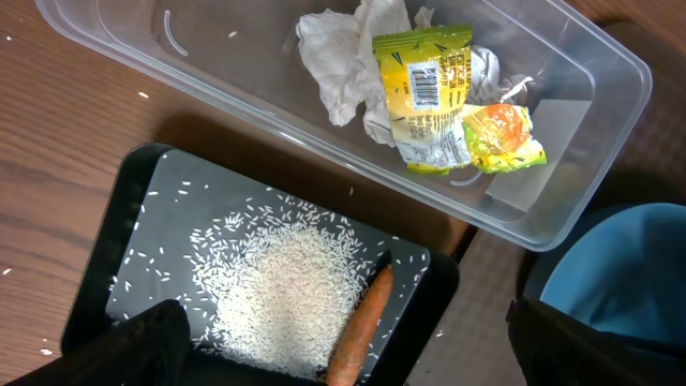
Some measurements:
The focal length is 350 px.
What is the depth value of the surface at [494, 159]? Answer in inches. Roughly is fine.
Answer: approx. 11 inches
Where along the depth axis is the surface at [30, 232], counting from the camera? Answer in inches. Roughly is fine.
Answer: approx. 10 inches
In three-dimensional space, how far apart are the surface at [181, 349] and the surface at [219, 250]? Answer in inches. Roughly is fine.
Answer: approx. 8 inches
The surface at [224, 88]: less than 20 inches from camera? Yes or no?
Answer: yes
